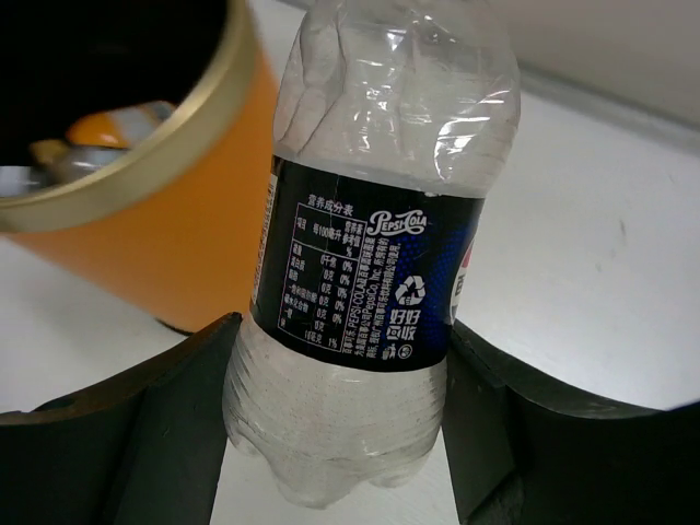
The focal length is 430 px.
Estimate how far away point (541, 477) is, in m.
0.061
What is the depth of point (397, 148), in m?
0.087
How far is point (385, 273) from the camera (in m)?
0.092
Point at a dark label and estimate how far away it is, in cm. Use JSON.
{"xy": [363, 257], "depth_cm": 9.0}
